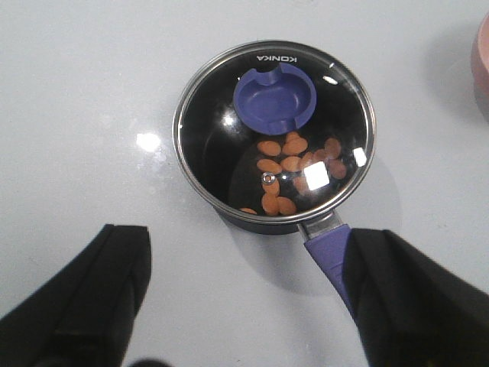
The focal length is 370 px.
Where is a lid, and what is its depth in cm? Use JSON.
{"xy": [273, 124], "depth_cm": 26.9}
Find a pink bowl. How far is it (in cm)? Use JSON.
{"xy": [477, 70], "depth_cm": 37.1}
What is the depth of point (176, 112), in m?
0.331
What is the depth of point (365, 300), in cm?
9.3
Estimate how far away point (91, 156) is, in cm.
41.9
